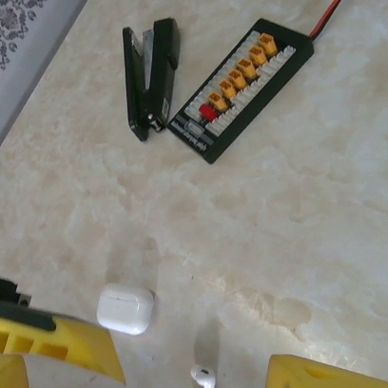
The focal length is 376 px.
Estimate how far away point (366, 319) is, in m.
0.26
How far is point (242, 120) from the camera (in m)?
0.36
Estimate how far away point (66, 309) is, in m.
0.42
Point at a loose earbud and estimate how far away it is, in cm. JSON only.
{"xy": [202, 382], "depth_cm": 30.0}
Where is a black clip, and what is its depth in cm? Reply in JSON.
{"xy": [152, 76], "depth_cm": 42.2}
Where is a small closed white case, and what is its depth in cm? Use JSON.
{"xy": [126, 309], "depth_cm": 35.2}
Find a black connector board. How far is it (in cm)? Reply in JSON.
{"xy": [240, 86], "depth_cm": 36.3}
